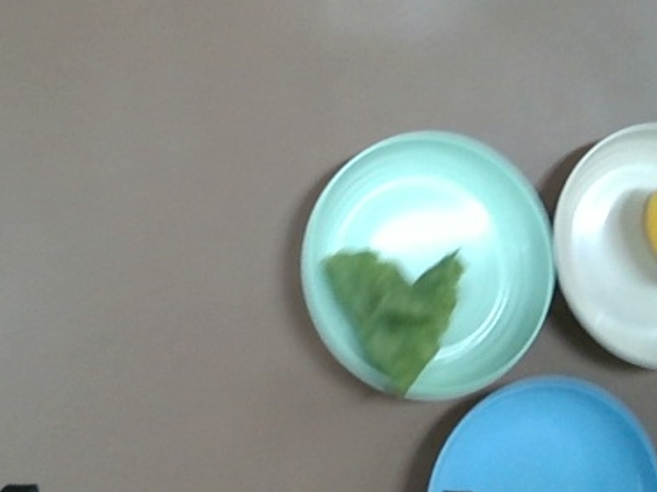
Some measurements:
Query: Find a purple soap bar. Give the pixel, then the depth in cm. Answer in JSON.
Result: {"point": null, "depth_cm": null}
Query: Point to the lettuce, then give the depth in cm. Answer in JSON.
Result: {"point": [393, 312], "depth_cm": 50.8}
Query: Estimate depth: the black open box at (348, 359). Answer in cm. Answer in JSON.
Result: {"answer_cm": null}
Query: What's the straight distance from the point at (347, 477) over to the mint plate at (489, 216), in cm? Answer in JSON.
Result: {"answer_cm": 23.6}
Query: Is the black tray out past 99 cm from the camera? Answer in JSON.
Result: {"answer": null}
